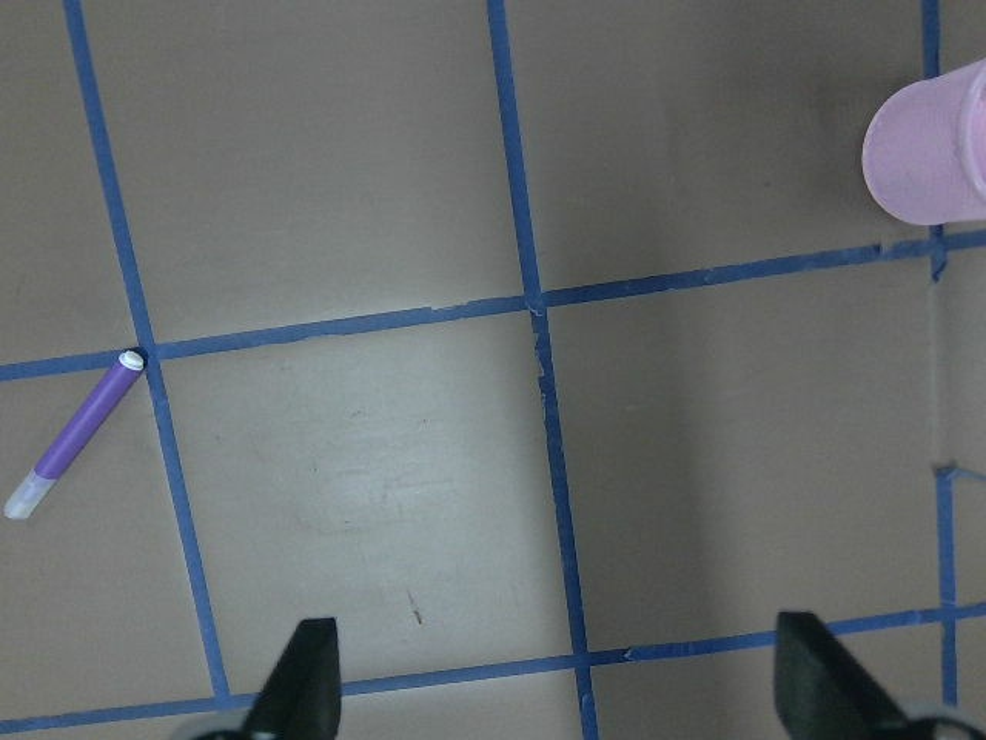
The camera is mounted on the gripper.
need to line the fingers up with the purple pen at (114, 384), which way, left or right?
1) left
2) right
1

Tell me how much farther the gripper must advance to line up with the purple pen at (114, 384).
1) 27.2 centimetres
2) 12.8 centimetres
1

